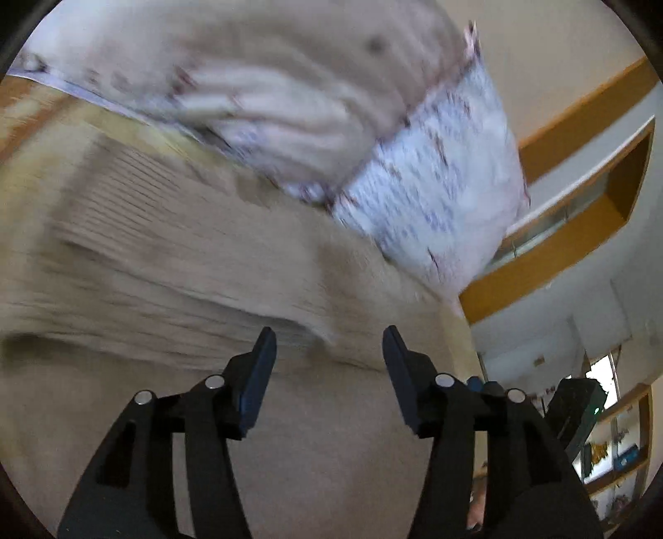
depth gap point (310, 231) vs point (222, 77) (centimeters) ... 11.5
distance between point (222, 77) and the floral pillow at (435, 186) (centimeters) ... 30.3
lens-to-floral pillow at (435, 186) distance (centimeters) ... 33.1
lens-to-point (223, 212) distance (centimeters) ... 19.4
